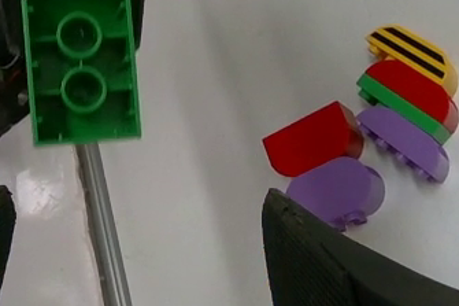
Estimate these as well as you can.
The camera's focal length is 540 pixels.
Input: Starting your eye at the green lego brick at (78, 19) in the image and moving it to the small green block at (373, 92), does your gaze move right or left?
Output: right
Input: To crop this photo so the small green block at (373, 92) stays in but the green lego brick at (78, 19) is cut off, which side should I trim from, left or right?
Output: left
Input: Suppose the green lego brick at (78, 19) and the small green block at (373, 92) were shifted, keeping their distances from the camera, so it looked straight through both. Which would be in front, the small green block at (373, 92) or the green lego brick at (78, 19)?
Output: the green lego brick
